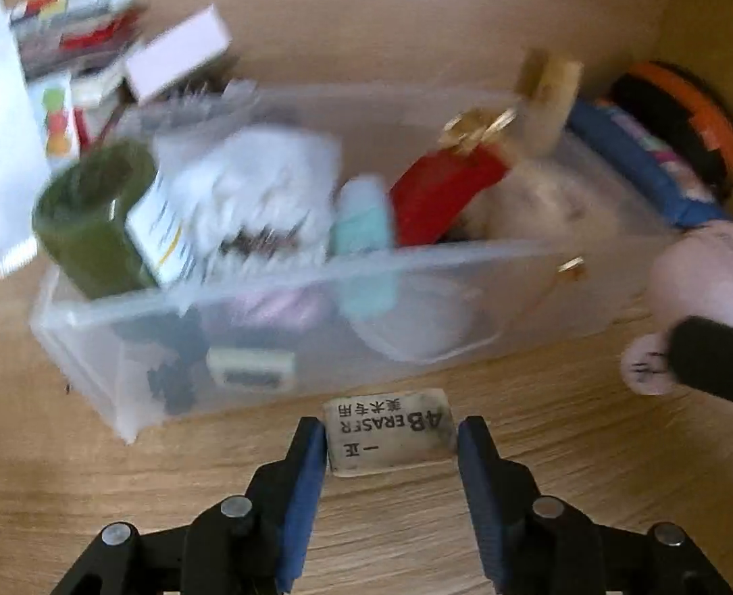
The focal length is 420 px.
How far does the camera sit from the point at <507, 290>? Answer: 5.8 in
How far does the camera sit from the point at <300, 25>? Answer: 11.2 in
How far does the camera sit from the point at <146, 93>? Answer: 8.9 in
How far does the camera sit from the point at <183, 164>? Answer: 5.6 in
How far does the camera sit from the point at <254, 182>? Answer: 5.8 in
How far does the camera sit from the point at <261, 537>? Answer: 2.8 in
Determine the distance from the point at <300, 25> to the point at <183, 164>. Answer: 8.8 in
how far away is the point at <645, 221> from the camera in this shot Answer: 6.7 in
